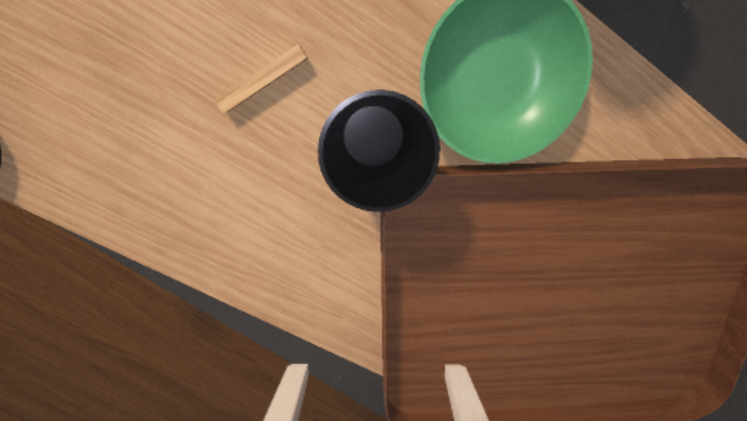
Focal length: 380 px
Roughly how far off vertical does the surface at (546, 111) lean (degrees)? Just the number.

44

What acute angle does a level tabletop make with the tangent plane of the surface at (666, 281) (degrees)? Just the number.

0

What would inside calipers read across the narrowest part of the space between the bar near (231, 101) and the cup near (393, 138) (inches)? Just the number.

2

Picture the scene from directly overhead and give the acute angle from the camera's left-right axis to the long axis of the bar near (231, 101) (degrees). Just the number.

31

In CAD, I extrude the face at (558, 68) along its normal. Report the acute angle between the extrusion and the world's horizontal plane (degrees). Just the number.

46

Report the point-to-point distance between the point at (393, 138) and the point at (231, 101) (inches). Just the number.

5

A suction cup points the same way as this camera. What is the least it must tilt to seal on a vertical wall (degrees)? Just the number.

71

